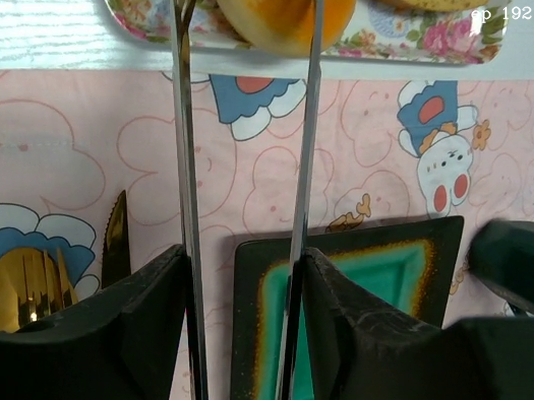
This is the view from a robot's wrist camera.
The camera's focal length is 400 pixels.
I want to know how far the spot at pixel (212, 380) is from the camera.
Approx. 11.1 in.

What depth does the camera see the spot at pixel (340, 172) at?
Approx. 11.4 in.

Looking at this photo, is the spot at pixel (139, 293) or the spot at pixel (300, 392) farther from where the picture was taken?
The spot at pixel (300, 392).

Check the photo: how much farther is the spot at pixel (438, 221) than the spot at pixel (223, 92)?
Approx. 3.4 in.

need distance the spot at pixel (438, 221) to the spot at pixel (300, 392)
Approx. 6.9 in.

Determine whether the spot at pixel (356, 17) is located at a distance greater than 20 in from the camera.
No.

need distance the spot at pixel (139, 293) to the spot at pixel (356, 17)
Approx. 9.3 in.

